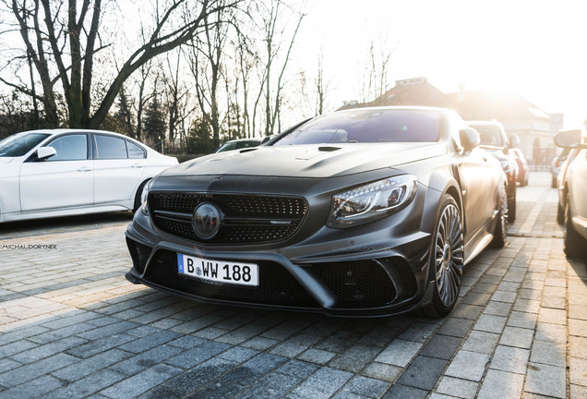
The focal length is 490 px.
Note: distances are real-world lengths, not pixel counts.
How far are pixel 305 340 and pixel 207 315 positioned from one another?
784 millimetres

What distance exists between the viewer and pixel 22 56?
14.4 m

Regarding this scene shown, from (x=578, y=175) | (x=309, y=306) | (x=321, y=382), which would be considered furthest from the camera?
(x=578, y=175)

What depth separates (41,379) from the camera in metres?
2.29

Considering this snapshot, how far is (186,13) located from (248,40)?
12.2 feet

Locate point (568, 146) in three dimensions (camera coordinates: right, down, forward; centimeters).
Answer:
(255, -49, 460)

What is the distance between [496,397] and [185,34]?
14949 millimetres

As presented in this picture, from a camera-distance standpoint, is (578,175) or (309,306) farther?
(578,175)

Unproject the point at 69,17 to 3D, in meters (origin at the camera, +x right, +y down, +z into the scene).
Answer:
(-6.37, -5.19, 14.09)

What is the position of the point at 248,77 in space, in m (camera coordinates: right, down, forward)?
(-2.66, -7.26, 29.39)

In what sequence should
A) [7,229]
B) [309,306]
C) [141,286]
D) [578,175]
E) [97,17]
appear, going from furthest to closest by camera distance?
[97,17] > [7,229] > [578,175] > [141,286] > [309,306]

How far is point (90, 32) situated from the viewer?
1500cm

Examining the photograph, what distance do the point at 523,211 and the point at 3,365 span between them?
955 centimetres

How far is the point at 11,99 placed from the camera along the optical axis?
19141 mm

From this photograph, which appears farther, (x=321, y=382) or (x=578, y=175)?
(x=578, y=175)

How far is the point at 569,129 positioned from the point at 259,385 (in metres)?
4.17

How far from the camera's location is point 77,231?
276 inches

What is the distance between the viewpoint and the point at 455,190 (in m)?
3.42

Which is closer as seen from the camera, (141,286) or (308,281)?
(308,281)

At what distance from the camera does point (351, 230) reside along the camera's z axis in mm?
2613

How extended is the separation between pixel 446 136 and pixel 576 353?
5.98 feet

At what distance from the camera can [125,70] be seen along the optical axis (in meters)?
14.8

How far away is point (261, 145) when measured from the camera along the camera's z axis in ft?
14.8
